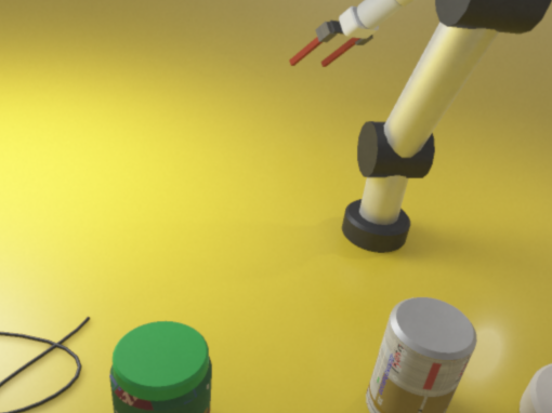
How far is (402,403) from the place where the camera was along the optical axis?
0.437 meters

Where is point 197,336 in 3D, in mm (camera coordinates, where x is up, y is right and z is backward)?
(-101, -60, -412)

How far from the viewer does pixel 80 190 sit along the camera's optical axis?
0.755 meters

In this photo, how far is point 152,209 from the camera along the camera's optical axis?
0.735 metres

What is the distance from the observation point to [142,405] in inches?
14.78

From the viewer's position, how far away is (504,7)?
1.470 ft

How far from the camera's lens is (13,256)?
62.2cm

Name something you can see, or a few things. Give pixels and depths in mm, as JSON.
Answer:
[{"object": "jar", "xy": [161, 392], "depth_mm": 370}, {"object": "can", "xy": [419, 365], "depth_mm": 411}]

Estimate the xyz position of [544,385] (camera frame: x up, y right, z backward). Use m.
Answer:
(-0.171, 0.257, -0.481)

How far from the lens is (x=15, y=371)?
482 millimetres

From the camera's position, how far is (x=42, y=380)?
1.580 ft
